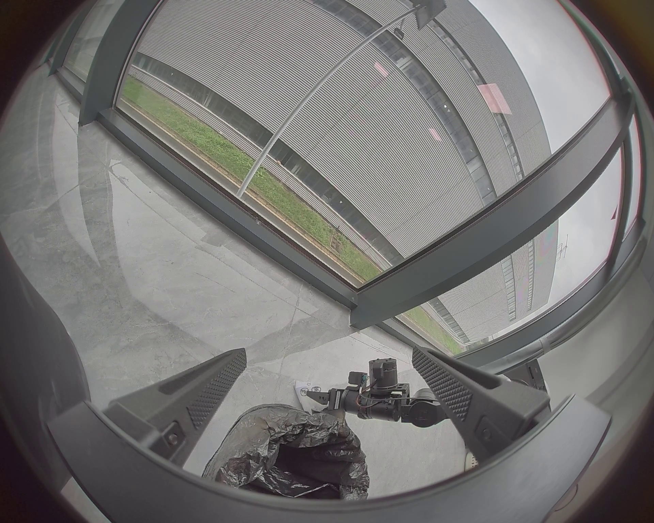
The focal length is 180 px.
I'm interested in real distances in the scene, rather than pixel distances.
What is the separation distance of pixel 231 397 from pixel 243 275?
30.3cm

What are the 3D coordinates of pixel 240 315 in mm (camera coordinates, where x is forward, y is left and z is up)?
(398, 213, -131)

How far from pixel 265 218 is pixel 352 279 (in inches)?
16.07

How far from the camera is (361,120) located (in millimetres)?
410

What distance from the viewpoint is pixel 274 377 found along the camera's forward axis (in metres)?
0.373

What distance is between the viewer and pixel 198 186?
16.83 inches

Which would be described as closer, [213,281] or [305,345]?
[213,281]

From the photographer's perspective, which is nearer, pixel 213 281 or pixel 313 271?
pixel 213 281

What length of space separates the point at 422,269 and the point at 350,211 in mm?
312

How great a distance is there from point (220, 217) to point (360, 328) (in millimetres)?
629

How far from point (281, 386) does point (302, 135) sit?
0.666 metres

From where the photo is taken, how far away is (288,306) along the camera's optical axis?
0.515 m

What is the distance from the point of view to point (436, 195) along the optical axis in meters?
0.496

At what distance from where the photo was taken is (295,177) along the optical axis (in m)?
0.498

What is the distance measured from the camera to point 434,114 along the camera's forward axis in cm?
39.0

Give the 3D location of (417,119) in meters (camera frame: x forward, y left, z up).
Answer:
(0.398, -0.272, 0.430)

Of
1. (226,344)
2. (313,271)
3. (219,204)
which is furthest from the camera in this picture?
(313,271)

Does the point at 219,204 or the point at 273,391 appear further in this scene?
the point at 219,204

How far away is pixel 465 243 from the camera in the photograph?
18.59 inches

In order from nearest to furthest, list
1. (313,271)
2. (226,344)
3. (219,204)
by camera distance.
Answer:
(226,344)
(219,204)
(313,271)

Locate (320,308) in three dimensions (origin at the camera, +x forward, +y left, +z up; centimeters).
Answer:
(59.7, 2.3, -16.0)

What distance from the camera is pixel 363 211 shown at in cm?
54.9

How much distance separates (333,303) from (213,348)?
440 mm
